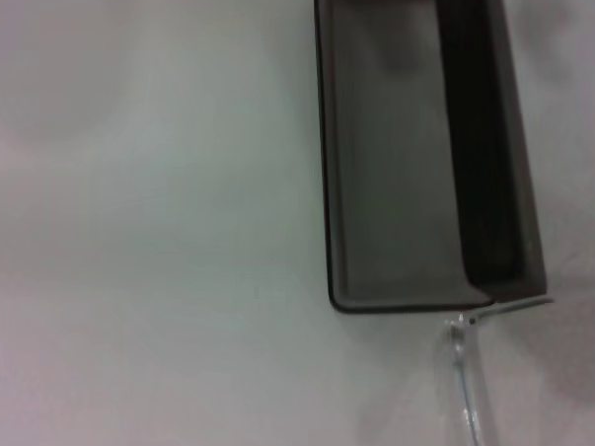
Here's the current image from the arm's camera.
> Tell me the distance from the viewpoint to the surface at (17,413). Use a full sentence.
The distance between the camera and the surface at (17,413) comes out to 256 millimetres.
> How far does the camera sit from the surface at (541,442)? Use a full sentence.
From where the picture was taken, the surface at (541,442) is about 254 millimetres away.
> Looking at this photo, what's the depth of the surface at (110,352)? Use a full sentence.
The surface at (110,352) sits 262 millimetres from the camera.
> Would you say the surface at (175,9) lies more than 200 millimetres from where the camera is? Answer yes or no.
Yes.
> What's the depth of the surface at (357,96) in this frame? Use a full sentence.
Seen from the camera, the surface at (357,96) lies at a depth of 296 millimetres.
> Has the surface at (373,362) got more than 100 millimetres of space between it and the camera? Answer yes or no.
Yes.
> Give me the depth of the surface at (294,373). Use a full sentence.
The camera is separated from the surface at (294,373) by 259 millimetres.
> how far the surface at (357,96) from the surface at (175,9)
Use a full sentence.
Measured in 3D, the distance from the surface at (357,96) to the surface at (175,9) is 106 millimetres.
